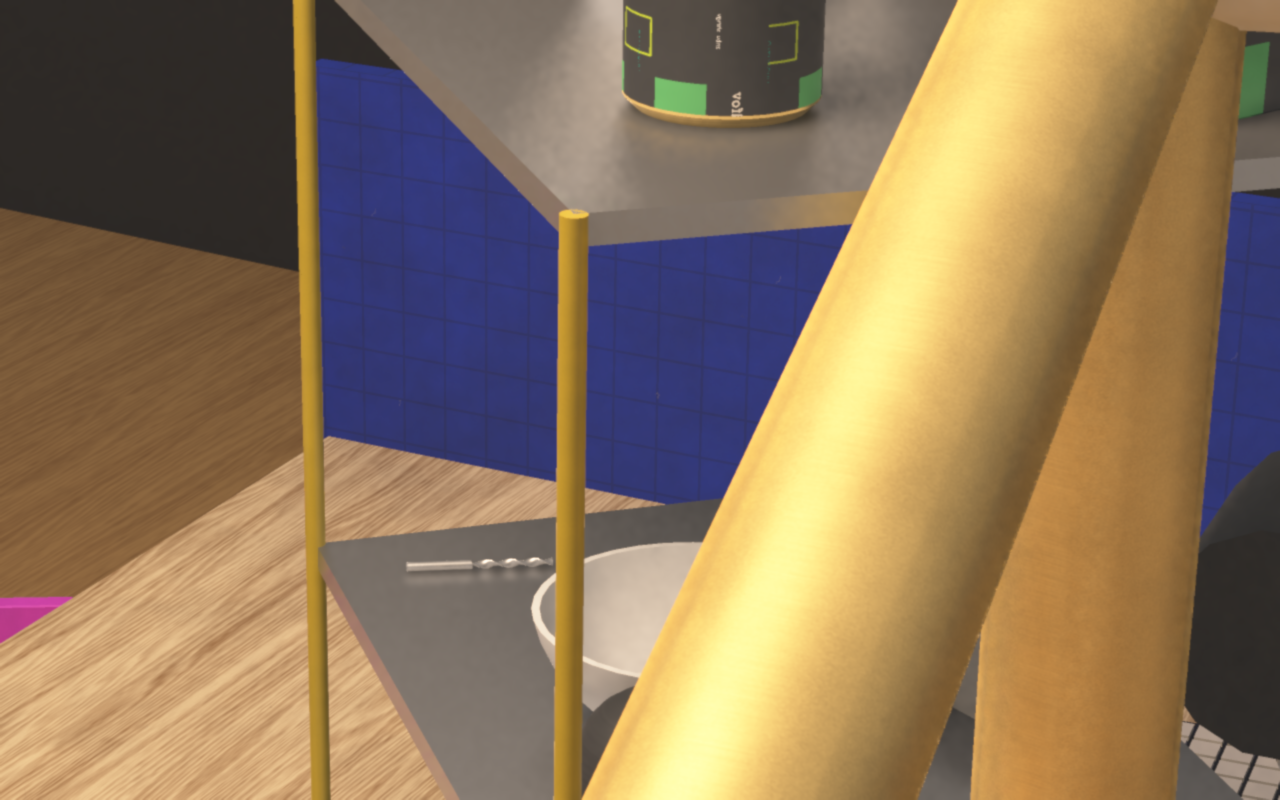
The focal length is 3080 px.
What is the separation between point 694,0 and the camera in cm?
97.6

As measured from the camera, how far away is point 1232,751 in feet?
5.630

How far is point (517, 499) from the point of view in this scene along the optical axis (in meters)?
2.078

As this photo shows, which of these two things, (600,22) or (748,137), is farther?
(600,22)

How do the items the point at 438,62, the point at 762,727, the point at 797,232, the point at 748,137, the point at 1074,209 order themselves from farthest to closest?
the point at 797,232, the point at 438,62, the point at 748,137, the point at 1074,209, the point at 762,727

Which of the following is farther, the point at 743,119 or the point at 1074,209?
the point at 743,119

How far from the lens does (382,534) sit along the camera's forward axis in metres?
2.019

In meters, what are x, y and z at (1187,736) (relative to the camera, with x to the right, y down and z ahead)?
(0.308, 0.189, 1.733)

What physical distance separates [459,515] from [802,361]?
138.6cm

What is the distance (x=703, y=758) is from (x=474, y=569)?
28.54 inches

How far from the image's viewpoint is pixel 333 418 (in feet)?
7.125

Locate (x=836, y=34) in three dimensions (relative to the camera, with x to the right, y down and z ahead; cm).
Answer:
(7.1, -13.2, 111.0)

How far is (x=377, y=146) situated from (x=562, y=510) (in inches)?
46.33

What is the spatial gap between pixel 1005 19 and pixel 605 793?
246mm

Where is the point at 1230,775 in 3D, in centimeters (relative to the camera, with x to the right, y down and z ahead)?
(32.3, 20.6, 168.9)

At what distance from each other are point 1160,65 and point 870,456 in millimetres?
164

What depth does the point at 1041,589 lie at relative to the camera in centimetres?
88.9

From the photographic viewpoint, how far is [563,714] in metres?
0.959

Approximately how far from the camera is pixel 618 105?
3.333 feet

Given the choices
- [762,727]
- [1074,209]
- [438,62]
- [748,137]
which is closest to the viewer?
[762,727]

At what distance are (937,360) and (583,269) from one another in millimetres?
262

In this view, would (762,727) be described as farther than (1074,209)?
No

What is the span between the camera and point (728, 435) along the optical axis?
203.6 cm
